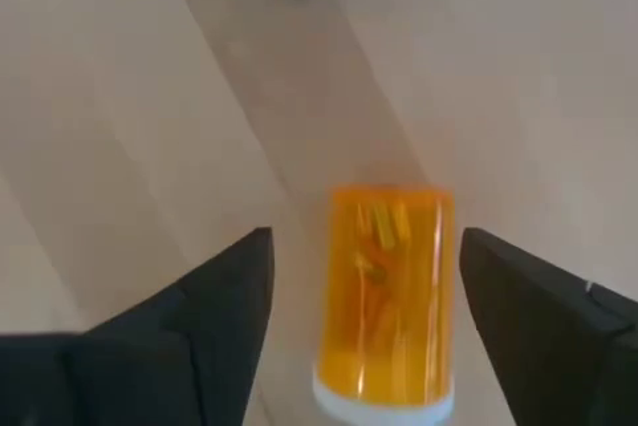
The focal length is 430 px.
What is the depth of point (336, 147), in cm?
14.3
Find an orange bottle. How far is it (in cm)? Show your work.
Location: (382, 374)
Endpoints: (327, 304), (451, 307)
Size in pixels = sqrt((451 - 327)^2 + (307 - 304)^2) = 124 px
Actual size ≈ 3.7 cm
Distance = focal length * actual size / size in pixels = 430 * 3.7 / 124 = 12.8 cm
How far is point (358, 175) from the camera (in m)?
0.144
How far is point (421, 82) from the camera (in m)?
0.139
